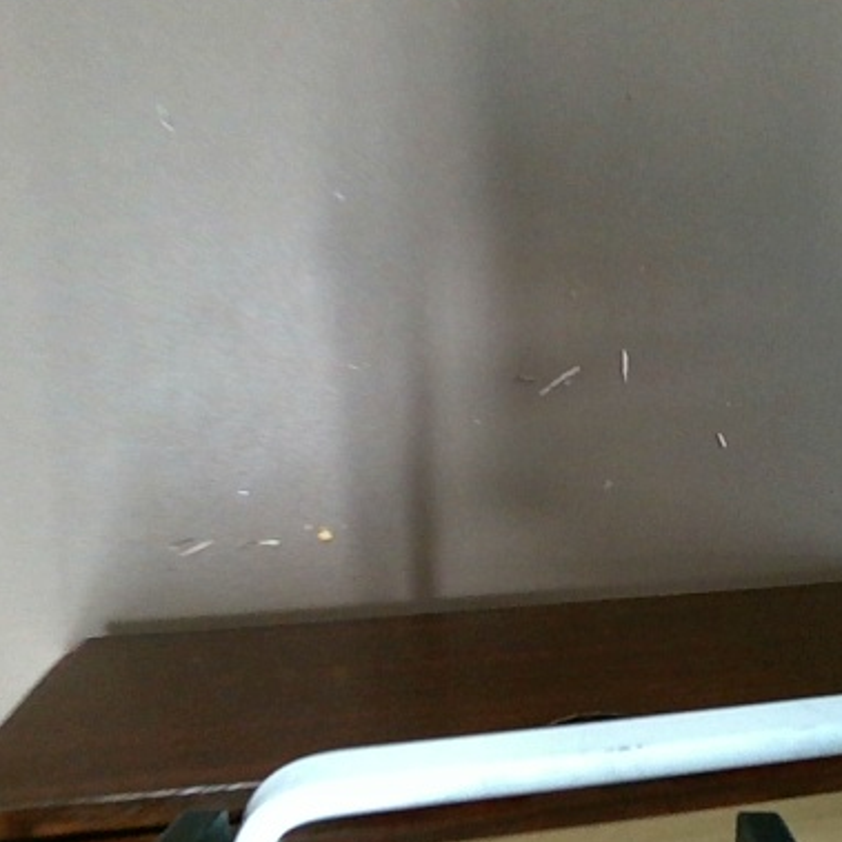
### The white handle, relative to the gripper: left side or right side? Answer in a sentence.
The side of the gripper that the white handle is on is the left.

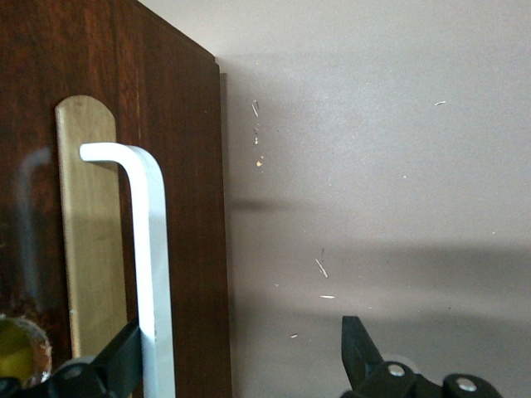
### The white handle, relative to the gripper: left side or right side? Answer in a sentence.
The side of the gripper that the white handle is on is the left.

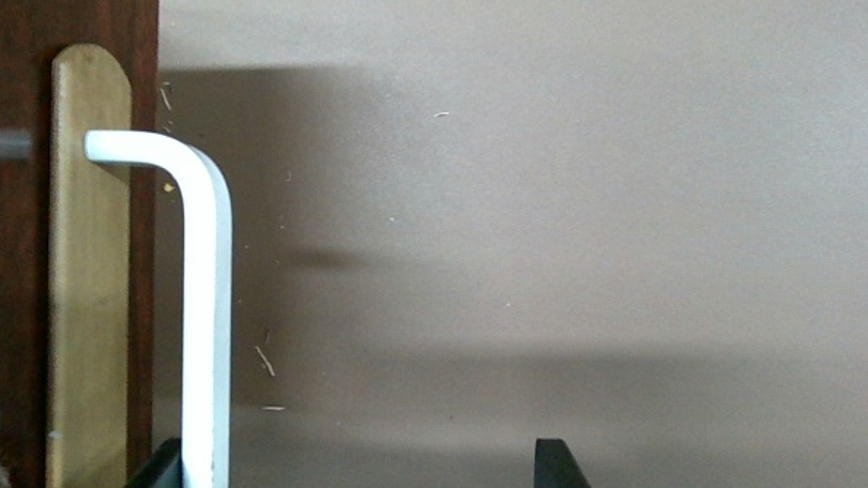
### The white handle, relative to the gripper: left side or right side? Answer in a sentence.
The side of the gripper that the white handle is on is the left.

